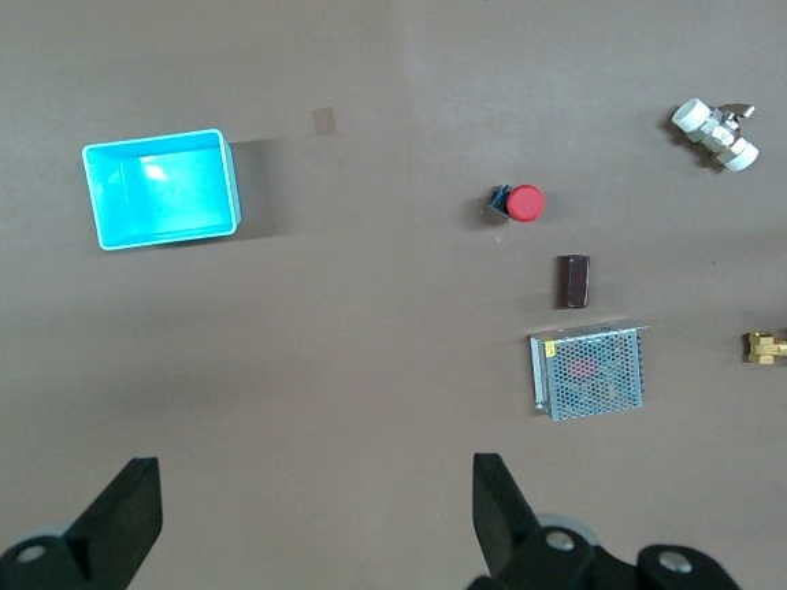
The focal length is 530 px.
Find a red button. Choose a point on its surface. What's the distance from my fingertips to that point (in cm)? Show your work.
Where the fingertips would meet: at (320, 468), depth: about 16.4 cm
Red button: at (527, 199), depth: about 54.1 cm
Ahead = object depth - fingertip depth = 54.1 - 16.4 = 37.7 cm
Right of the fingertips: about 18.8 cm
Down from the fingertips: about -13.2 cm
Distance = sqrt(ahead^2 + right^2 + down^2) = sqrt(37.7^2 + 18.8^2 + (-13.2)^2) = 44.1 cm
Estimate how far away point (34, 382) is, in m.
0.629
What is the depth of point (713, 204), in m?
0.622
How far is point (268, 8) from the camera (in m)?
0.580
